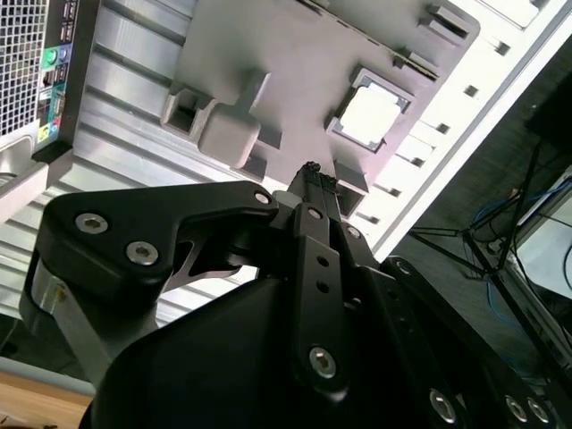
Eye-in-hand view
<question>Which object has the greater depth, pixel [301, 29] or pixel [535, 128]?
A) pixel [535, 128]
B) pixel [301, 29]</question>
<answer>A</answer>
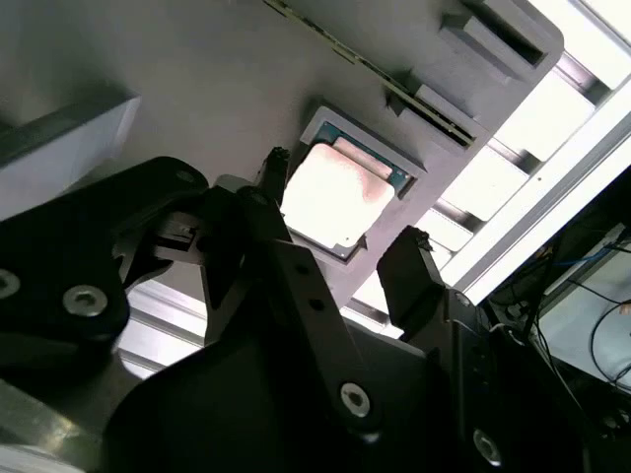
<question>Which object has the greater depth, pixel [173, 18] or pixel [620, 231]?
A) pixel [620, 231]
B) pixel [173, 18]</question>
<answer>A</answer>
